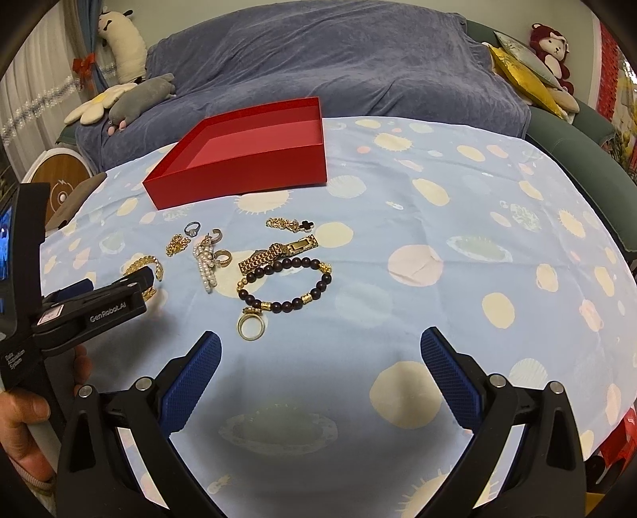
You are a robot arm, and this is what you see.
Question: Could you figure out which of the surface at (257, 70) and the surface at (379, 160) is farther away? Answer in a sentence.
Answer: Given the surface at (257, 70) and the surface at (379, 160), the farther one from the lens is the surface at (257, 70).

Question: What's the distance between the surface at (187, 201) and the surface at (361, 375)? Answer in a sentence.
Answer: The distance of the surface at (187, 201) from the surface at (361, 375) is about 28.1 centimeters.

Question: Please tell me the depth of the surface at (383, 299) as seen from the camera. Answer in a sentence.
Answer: From where the picture was taken, the surface at (383, 299) is about 17.6 centimeters away.

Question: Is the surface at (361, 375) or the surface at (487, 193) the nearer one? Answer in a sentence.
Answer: For the surface at (361, 375) versus the surface at (487, 193), closer to the camera is the surface at (361, 375).

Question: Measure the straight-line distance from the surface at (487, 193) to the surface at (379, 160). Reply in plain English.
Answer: Straight-line distance, the surface at (487, 193) to the surface at (379, 160): 15.2 centimeters.

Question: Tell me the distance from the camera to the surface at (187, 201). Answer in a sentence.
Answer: The camera sees the surface at (187, 201) at a depth of 27.9 centimeters.

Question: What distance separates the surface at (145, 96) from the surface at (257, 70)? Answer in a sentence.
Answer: The surface at (145, 96) and the surface at (257, 70) sit about 60.9 centimeters from each other.

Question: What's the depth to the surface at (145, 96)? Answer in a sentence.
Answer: Along the camera's viewing axis, the surface at (145, 96) is 81.5 centimeters out.

